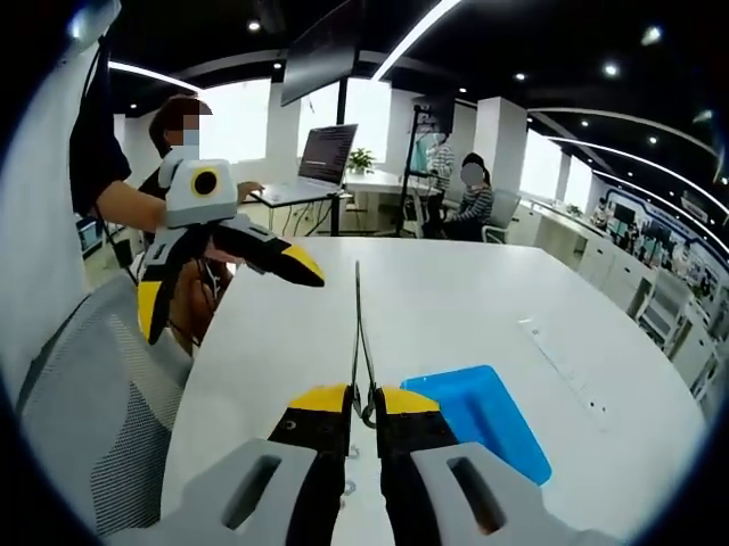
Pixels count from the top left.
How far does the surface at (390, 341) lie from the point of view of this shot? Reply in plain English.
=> Relative to the camera, the surface at (390, 341) sits at a depth of 356 mm.
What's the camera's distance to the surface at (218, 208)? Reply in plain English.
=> The scene depth at the surface at (218, 208) is 197 mm.
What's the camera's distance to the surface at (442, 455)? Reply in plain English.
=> The surface at (442, 455) sits 53 mm from the camera.
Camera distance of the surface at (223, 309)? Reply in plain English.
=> In camera coordinates, the surface at (223, 309) has a depth of 376 mm.
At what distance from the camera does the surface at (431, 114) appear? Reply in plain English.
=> The distance from the camera to the surface at (431, 114) is 1497 mm.
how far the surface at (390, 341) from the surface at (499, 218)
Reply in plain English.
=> The distance separating the surface at (390, 341) and the surface at (499, 218) is roughly 2116 mm.
